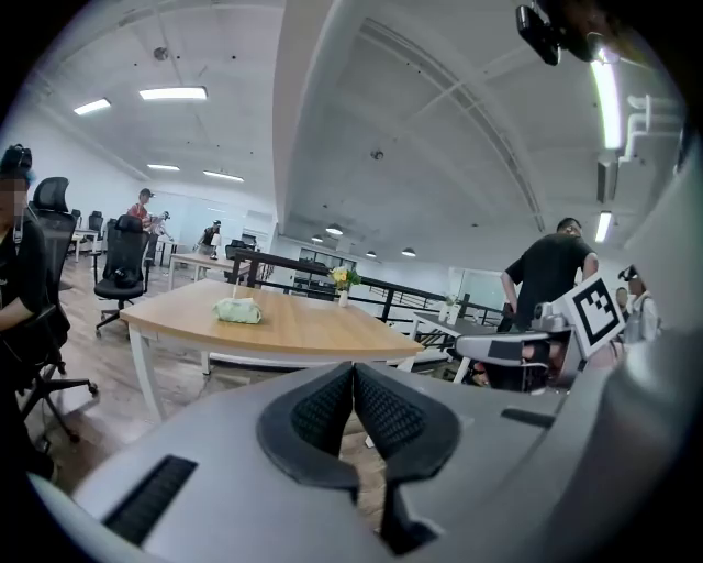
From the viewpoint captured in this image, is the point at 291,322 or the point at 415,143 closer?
the point at 291,322

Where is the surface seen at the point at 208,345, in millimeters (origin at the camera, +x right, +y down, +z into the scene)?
(-415, 187, 378)

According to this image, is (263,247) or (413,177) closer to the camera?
(413,177)

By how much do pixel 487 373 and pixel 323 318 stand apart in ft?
2.556

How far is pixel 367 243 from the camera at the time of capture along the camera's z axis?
7654 millimetres

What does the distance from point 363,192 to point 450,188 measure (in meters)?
2.242

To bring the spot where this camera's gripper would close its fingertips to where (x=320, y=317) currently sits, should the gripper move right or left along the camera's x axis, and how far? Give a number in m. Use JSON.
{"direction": "left", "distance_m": 0.170}

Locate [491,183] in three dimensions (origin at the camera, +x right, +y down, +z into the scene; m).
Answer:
(3.026, -2.126, 2.619)

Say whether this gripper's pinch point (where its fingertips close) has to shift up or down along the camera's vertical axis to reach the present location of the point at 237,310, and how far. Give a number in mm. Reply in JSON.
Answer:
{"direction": "down", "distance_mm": 47}

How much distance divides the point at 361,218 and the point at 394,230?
1364 millimetres

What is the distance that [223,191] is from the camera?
405.4 centimetres

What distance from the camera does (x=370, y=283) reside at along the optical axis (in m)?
1.439

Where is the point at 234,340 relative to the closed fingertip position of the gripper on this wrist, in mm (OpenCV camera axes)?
(-344, 116, 298)

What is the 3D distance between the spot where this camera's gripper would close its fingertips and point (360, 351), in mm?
519

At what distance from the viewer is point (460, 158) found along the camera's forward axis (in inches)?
92.94

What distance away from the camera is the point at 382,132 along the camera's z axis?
2.236 m

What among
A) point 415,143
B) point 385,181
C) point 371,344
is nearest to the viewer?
point 371,344

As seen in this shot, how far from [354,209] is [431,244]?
3.336m

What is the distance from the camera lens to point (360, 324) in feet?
2.945

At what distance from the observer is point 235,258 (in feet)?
3.838

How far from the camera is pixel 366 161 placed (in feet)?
9.923

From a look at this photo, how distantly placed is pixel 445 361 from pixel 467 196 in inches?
148.00

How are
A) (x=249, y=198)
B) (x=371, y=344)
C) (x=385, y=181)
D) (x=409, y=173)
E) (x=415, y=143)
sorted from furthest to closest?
(x=249, y=198) > (x=385, y=181) > (x=409, y=173) > (x=415, y=143) > (x=371, y=344)

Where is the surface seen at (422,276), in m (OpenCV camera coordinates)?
(2.893, -0.212, 6.404)

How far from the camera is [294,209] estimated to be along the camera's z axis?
219.44 inches

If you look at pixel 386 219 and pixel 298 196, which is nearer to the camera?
pixel 298 196

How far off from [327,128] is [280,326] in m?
3.313
